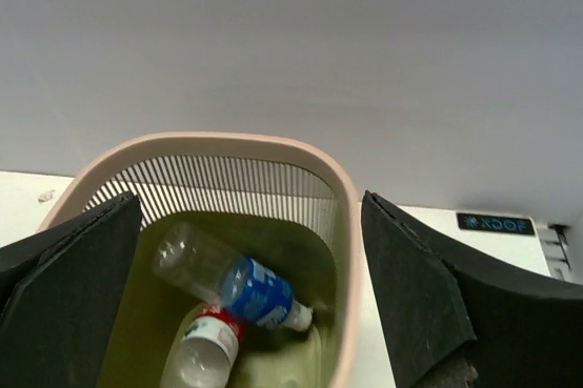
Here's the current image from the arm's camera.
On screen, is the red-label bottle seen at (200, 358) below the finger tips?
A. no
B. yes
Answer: B
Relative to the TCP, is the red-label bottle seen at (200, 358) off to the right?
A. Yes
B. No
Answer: B
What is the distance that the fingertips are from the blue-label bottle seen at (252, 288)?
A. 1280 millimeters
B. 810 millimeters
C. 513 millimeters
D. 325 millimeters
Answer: D
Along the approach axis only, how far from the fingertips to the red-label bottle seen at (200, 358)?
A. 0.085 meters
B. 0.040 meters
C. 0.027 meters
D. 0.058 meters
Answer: C
